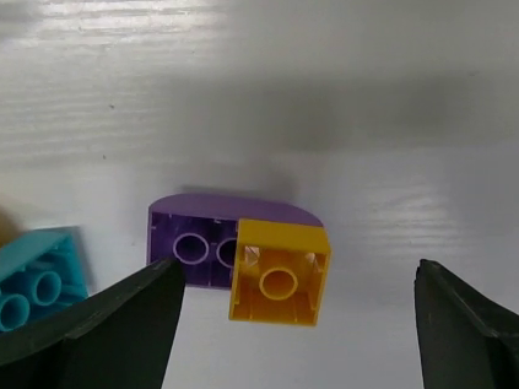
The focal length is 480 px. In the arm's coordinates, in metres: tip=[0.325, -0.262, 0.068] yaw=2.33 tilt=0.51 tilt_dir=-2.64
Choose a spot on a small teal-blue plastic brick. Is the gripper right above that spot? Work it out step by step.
Small teal-blue plastic brick: at (15, 271)
Where the gripper would land: (283, 244)
Offset right in the image ≈ -0.092 m
Offset up in the image ≈ -0.008 m
Image right, in the arm's axes = (cos(yaw), sin(yaw)) = (cos(2.33), sin(2.33)) = (-0.688, 0.725)
Image up, in the arm's axes = (-sin(yaw), cos(yaw)) = (-0.725, -0.688)
Move = offset right × image right + offset up × image up = -0.092 × (-0.688, 0.725) + (-0.008) × (-0.725, -0.688) = (0.069, -0.061) m
Target = tip + move = (0.325, -0.262) + (0.069, -0.061) = (0.394, -0.323) m
Distance to move = √(0.069² + (-0.061)²) = 0.092 m
Lined up (within 0.02 m)? 0.092 ≥ 0.02, so no
